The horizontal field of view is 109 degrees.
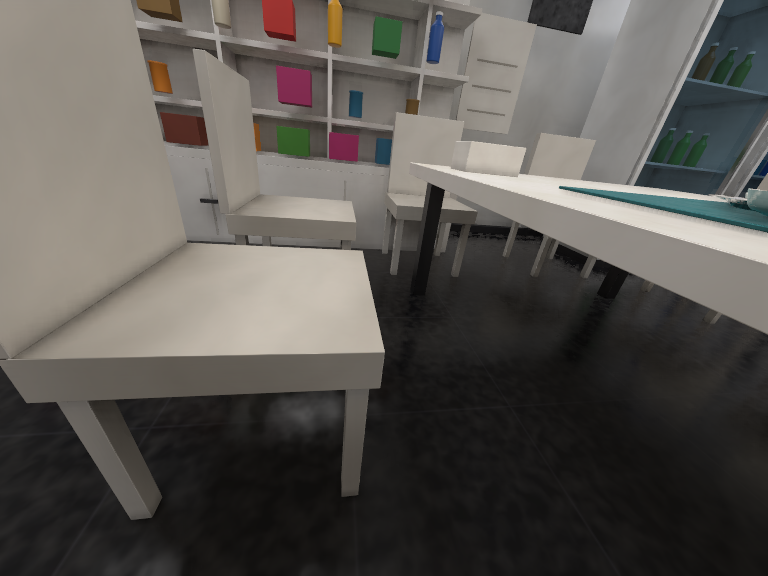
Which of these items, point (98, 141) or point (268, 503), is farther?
point (268, 503)

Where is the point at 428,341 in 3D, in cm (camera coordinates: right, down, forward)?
(21.8, 26.2, 134.4)

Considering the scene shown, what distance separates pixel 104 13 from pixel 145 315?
0.590 meters

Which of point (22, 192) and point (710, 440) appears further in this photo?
point (710, 440)

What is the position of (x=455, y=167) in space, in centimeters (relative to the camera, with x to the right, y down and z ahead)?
(34.0, -57.2, 130.4)

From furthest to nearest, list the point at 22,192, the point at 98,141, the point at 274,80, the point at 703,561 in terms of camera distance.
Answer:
the point at 274,80 → the point at 703,561 → the point at 98,141 → the point at 22,192

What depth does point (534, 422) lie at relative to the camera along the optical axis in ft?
3.230

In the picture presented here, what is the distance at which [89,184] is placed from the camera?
19.94 inches

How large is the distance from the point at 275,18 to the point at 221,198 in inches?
56.57

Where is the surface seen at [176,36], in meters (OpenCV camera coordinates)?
(-1.420, -1.721, 1.878)

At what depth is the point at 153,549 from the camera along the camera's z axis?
1.947 feet

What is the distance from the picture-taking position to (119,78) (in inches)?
22.44

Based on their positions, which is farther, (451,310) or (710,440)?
(451,310)

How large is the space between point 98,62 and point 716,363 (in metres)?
2.572

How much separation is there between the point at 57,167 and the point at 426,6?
2531 millimetres

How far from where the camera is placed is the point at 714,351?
4.998 ft

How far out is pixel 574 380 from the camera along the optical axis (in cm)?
120.1

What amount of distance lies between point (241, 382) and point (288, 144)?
2.028 m

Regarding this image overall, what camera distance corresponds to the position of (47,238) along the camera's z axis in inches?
17.12

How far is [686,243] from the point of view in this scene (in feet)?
1.042

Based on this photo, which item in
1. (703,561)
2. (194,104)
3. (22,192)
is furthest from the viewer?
(194,104)

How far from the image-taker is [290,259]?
0.808 meters

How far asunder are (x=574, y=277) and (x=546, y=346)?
4.215 feet
